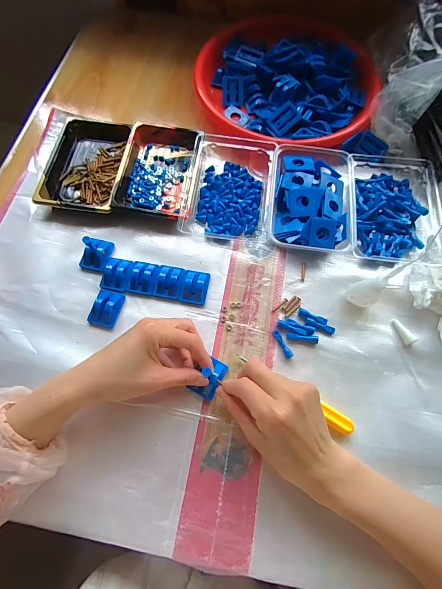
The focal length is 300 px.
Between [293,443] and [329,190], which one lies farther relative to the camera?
[329,190]

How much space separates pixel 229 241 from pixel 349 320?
0.191 m

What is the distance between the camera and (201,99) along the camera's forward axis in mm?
480

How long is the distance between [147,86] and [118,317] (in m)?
0.429

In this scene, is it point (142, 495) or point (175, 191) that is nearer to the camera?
point (142, 495)

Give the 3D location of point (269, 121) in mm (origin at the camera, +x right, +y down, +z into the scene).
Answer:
(75, -270, 462)

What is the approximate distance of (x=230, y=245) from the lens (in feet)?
1.353

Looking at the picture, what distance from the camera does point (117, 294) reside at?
0.377 meters

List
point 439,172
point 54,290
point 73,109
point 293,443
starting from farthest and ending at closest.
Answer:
point 73,109 → point 439,172 → point 54,290 → point 293,443

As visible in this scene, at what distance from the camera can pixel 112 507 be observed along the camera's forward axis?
300 mm

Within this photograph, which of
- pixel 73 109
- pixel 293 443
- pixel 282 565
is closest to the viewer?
pixel 293 443

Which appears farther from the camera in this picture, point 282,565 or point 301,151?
point 301,151

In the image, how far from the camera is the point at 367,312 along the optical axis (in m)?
0.382

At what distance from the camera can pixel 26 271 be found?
0.390m

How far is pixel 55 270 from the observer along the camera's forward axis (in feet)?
1.274

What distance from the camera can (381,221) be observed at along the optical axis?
15.97 inches

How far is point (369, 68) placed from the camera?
0.498 m

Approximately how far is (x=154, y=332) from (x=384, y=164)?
1.410 feet

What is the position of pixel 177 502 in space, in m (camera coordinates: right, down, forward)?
(-0.044, 0.212, 0.301)

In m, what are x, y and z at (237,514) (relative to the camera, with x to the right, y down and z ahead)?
(0.017, 0.221, 0.296)

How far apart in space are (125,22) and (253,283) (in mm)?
623

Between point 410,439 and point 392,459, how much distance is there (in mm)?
30

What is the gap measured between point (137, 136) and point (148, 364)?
14.21 inches
